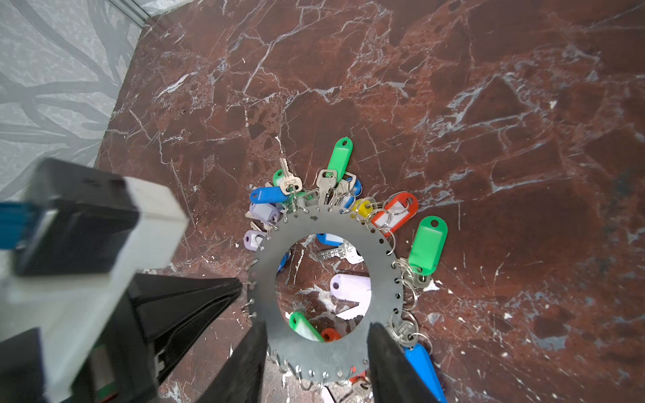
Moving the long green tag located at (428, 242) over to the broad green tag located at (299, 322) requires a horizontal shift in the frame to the left.
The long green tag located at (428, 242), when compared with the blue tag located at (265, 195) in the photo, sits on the right.
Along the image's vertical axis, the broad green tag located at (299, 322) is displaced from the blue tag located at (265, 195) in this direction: down.
